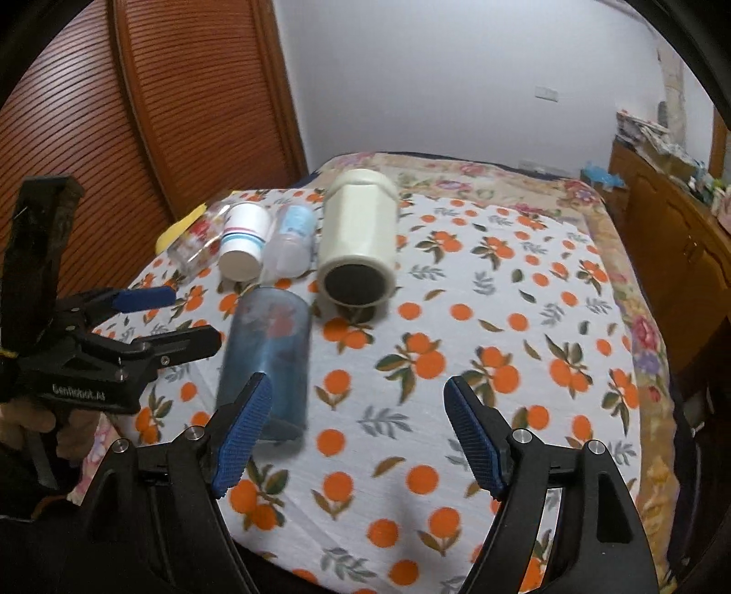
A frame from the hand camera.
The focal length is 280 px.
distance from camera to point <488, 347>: 22 centimeters
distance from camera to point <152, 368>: 11 centimeters
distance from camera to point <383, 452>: 18 centimeters
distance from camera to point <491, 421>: 8 centimeters
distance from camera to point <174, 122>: 64 centimeters
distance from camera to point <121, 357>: 10 centimeters
